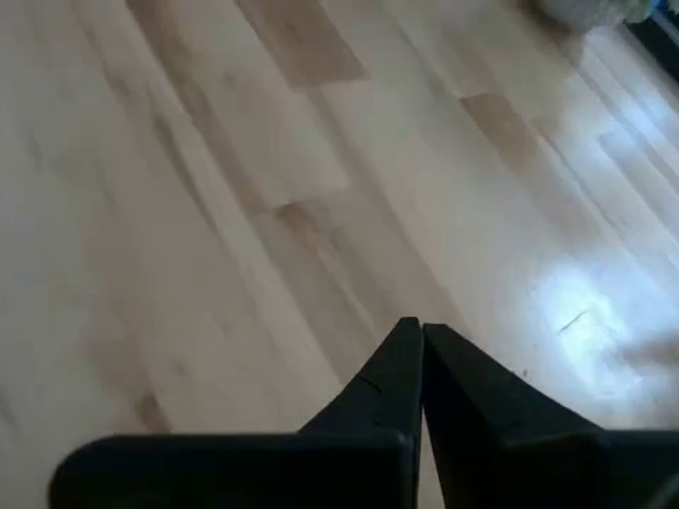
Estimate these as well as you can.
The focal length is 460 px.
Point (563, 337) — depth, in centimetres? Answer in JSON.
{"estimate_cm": 17.7}
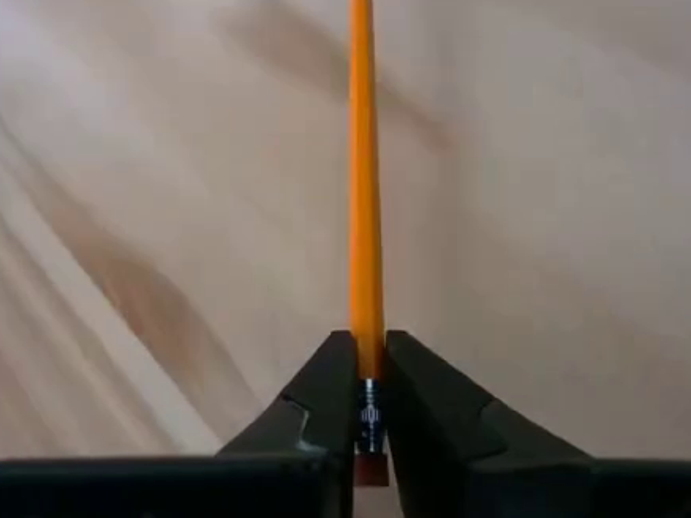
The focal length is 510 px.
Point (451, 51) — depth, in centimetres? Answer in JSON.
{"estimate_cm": 17.3}
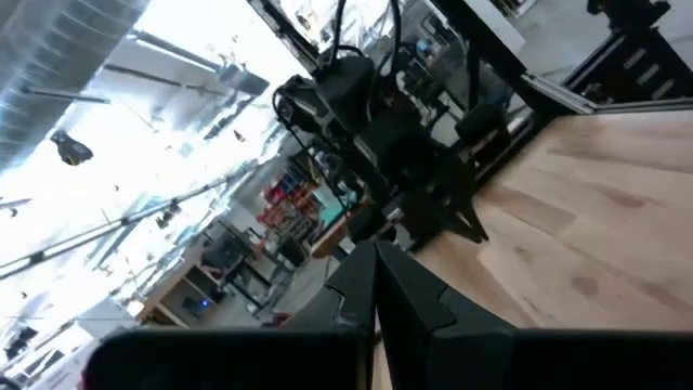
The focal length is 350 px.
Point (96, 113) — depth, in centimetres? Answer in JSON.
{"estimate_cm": 339.8}
